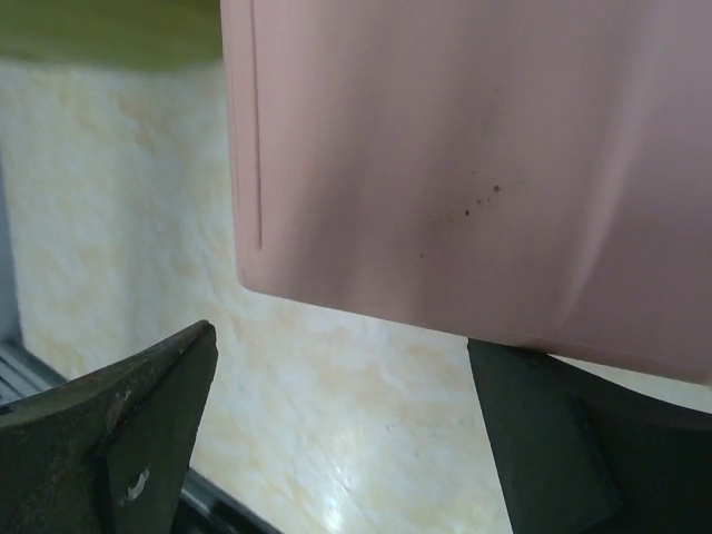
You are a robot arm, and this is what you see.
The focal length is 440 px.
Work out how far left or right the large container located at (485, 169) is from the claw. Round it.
right by 3cm
